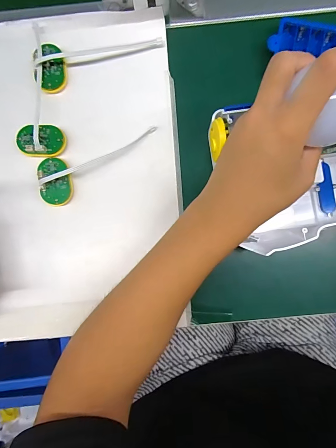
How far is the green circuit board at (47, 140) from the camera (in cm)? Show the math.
Edge pixels: (15, 140), (66, 140)
Physical size ≈ 5.8 cm
Apparent size = 66 − 15 = 51 px
Focal length ≈ 280 px
Depth = focal length × physical size ÷ apparent size = 280 × 5.8 ÷ 51 = 31.8 cm
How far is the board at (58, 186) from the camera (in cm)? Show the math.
Edge pixels: (55, 157), (55, 206)
Physical size ≈ 5.5 cm
Apparent size = 206 − 157 = 49 px
Depth = focal length × physical size ÷ apparent size = 280 × 5.5 ÷ 49 = 31.4 cm
